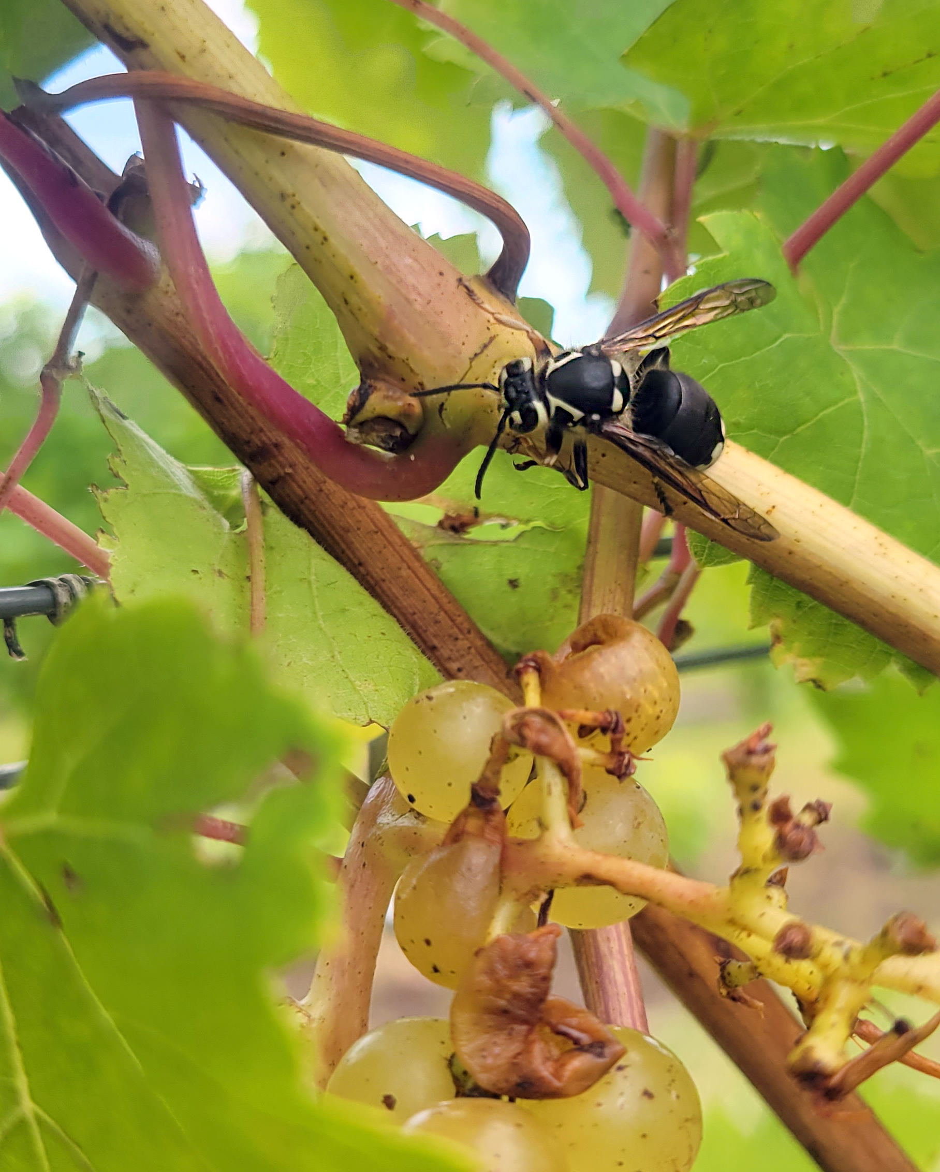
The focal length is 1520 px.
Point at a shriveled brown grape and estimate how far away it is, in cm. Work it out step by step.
Position in the image: (614, 677)
Edge pixels: (542, 652), (677, 711)
Size in the image = √((677 − 542)² + (711 − 652)²) = 147 px
Real size ≈ 1.0 cm
Distance from the camera = focal length × real size ÷ size in the image = 1520 × 1.0 ÷ 147 = 10.3 cm
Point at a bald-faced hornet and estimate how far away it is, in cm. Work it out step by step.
Position in the image: (631, 406)
Edge pixels: (420, 392), (719, 413)
Size in the image = √((719 − 420)² + (413 − 392)²) = 300 px
Real size ≈ 2.5 cm
Distance from the camera = focal length × real size ÷ size in the image = 1520 × 2.5 ÷ 300 = 12.7 cm
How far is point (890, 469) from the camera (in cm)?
14.0
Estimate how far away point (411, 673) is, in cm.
12.5
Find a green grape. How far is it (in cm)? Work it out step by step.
Position in the image: (601, 832)
Edge pixels: (598, 927), (601, 769)
Size in the image = √((601 − 598)² + (927 − 769)²) = 158 px
Real size ≈ 1.1 cm
Distance from the camera = focal length × real size ÷ size in the image = 1520 × 1.1 ÷ 158 = 10.6 cm
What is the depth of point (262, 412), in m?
0.11
